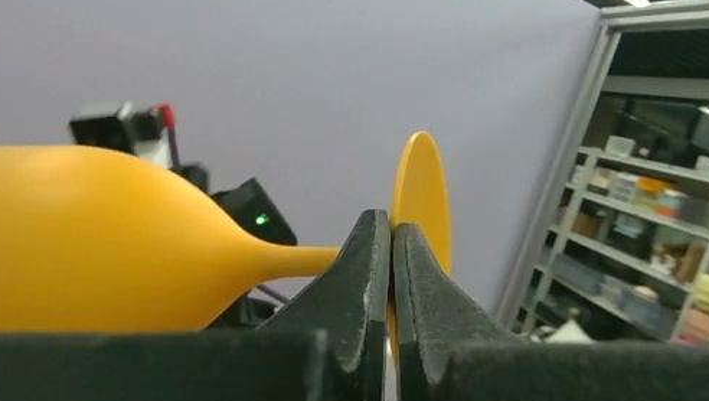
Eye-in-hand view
Comparing the spot at x=58, y=101 and the spot at x=699, y=87, the more distant object is the spot at x=699, y=87.
Comparing the spot at x=695, y=120 and the spot at x=218, y=375, the more distant object is the spot at x=695, y=120.
Comparing the spot at x=616, y=93 and the spot at x=261, y=41, the more distant object is the spot at x=616, y=93.
The spot at x=261, y=41 lies at a distance from the spot at x=616, y=93 of about 573.6 cm.
The spot at x=2, y=378 sits 3.5 cm from the camera.
distance from the spot at x=699, y=87 to the spot at x=218, y=375 is roughly 588.0 cm
